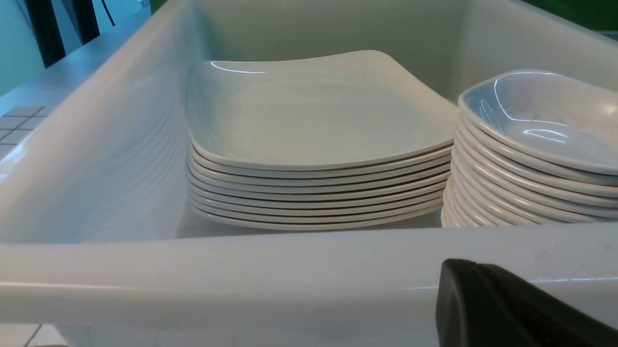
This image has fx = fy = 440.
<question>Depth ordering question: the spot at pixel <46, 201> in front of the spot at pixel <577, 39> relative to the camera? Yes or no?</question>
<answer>Yes.</answer>
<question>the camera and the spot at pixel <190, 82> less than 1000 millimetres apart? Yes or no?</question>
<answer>Yes.</answer>
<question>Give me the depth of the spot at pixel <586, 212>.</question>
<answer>223 millimetres.</answer>
